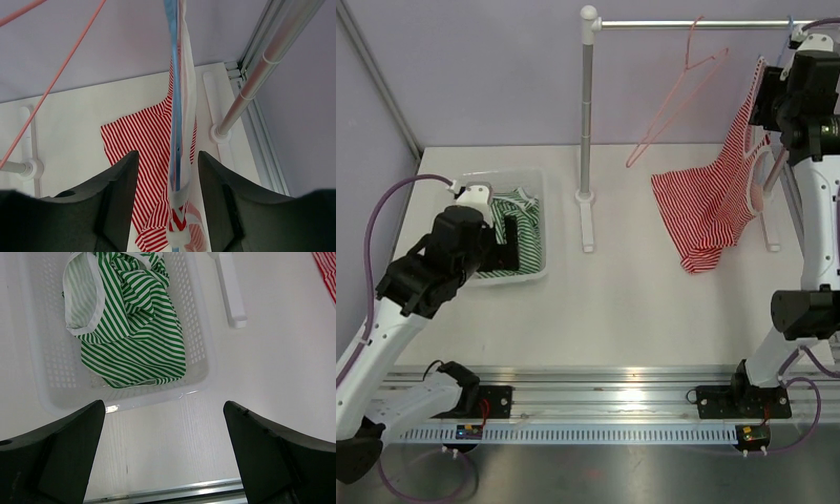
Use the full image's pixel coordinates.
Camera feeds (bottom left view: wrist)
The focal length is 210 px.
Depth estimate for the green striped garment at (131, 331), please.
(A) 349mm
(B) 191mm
(A) 349mm

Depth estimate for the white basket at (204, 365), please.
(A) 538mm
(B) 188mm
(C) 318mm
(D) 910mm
(C) 318mm

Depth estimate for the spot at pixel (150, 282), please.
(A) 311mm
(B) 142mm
(A) 311mm

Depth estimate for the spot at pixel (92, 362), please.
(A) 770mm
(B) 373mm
(B) 373mm

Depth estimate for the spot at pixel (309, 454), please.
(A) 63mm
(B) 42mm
(A) 63mm

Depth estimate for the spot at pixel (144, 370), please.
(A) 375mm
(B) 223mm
(A) 375mm

